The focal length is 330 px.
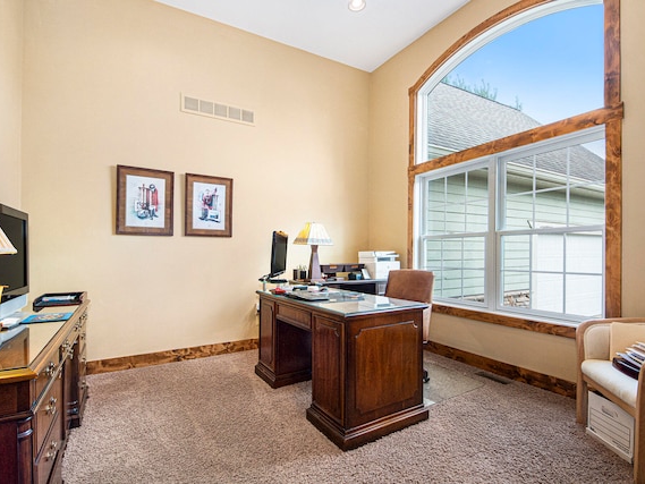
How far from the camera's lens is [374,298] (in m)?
2.68

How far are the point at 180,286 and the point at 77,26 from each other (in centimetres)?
274

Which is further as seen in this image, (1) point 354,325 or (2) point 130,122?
(2) point 130,122

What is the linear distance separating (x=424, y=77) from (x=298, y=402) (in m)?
3.92

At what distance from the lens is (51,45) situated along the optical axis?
3.05 metres

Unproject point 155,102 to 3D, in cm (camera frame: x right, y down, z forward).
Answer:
(-179, -149, 352)

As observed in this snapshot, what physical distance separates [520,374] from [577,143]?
209cm

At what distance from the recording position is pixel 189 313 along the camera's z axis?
3.67 m

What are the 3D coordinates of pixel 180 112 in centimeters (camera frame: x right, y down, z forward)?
(-157, -143, 365)

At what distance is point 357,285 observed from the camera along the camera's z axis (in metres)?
4.14

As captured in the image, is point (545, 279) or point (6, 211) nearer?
point (6, 211)

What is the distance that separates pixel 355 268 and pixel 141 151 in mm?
2770

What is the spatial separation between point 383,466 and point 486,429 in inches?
33.9

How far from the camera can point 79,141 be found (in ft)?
10.4

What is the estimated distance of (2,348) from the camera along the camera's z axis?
1.27m

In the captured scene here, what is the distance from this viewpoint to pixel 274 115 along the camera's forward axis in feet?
14.0

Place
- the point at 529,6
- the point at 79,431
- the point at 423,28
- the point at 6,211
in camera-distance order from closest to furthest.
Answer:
the point at 6,211
the point at 79,431
the point at 529,6
the point at 423,28

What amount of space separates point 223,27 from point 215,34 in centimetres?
14

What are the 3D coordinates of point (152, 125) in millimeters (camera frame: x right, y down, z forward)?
(-1810, -1240, 3494)

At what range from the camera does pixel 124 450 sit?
198cm

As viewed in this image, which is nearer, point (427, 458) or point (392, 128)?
point (427, 458)

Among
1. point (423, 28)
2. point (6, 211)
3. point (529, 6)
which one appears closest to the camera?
point (6, 211)

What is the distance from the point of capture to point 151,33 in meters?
3.51
